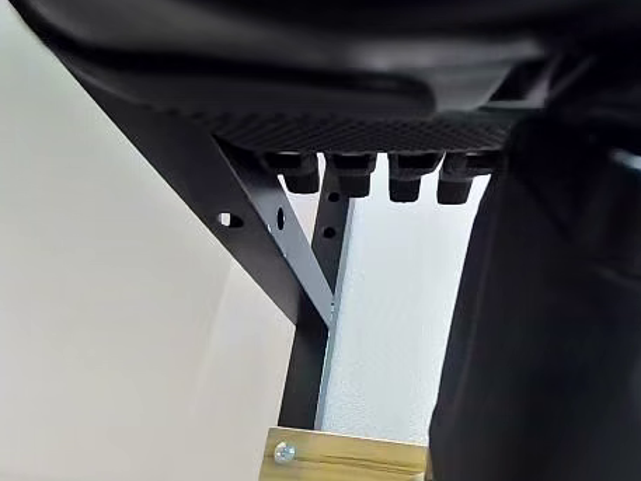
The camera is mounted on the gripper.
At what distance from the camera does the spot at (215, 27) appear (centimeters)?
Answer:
5.0 centimeters.
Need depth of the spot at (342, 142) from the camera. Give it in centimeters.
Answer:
7.6 centimeters.
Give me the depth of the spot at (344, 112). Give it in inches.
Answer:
2.4 inches.
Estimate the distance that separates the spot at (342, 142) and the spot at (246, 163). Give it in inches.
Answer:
1.8 inches.
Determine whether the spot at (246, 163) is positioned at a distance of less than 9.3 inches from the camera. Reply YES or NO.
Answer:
YES.
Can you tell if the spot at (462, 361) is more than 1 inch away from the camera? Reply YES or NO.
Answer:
YES.
